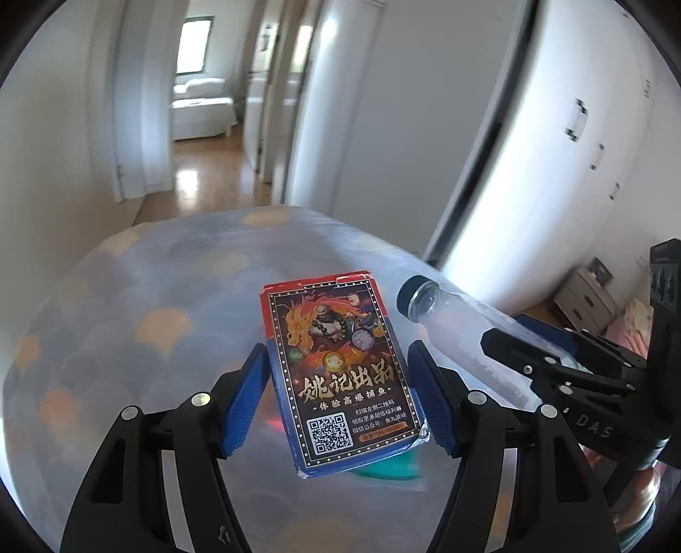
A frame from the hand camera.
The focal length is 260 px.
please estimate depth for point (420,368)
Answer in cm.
Around 10.4 centimetres.
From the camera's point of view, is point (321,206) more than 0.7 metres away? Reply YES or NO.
YES.
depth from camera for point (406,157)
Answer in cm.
Around 62.1 centimetres.
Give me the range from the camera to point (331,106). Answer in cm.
Around 76.7 centimetres.
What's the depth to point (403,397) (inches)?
Around 4.3 inches.
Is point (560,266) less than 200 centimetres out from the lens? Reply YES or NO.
YES.
